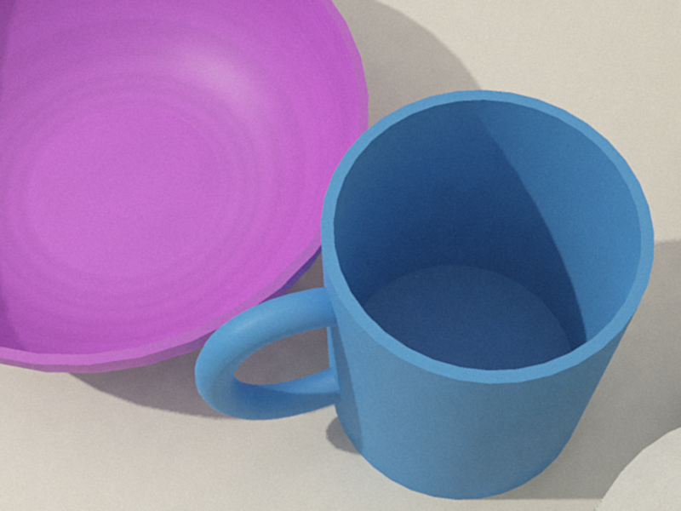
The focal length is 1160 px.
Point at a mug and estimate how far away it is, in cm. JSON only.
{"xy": [459, 282], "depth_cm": 36.5}
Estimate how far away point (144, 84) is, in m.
0.400
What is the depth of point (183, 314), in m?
0.353
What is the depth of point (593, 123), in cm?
39.6
